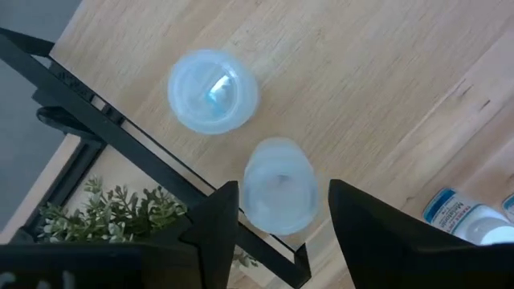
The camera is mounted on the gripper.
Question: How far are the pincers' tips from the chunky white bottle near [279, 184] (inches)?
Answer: 0.4 inches

